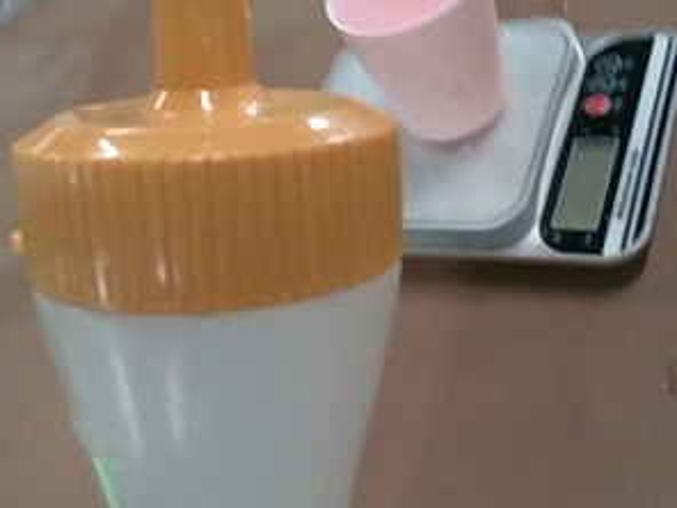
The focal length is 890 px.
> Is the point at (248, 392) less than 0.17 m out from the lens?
yes
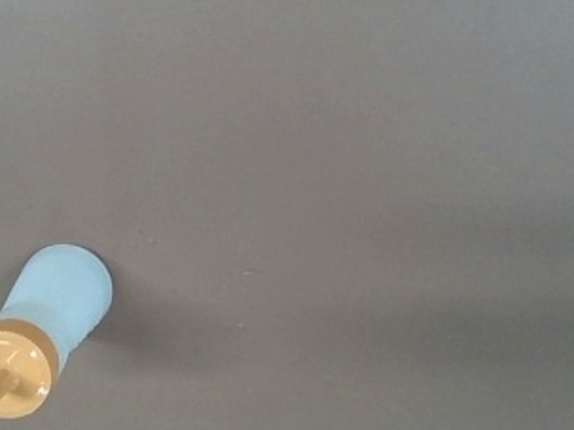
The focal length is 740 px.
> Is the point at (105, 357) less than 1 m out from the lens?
yes
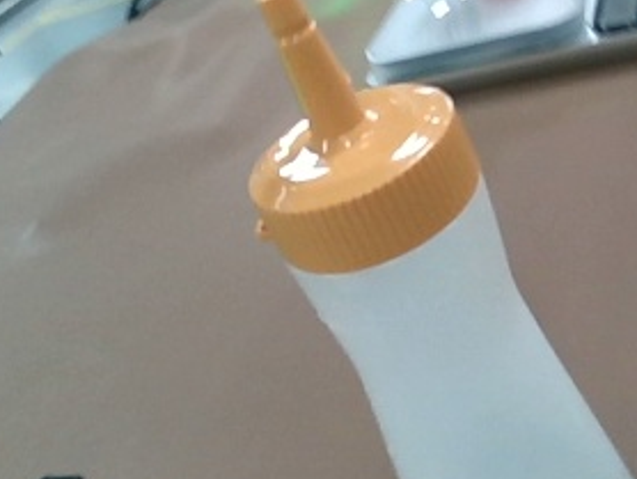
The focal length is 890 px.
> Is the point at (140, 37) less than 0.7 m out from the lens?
no
